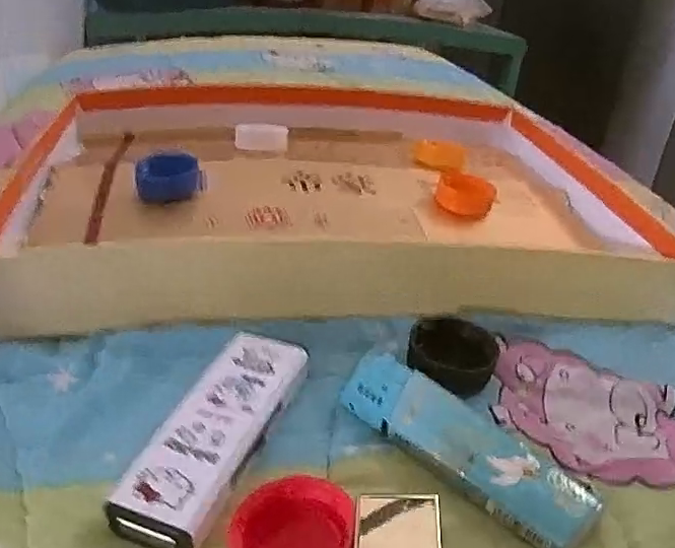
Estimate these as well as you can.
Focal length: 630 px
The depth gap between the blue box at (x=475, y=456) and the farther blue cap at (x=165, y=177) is 5.3 inches.
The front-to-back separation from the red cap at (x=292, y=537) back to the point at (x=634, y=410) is 2.4 inches.
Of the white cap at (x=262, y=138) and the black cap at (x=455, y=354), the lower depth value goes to the black cap.
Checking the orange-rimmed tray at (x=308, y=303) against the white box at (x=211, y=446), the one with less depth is the white box.
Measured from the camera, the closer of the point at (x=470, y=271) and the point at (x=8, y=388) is the point at (x=8, y=388).
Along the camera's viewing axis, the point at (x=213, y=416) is 6.4 inches out.
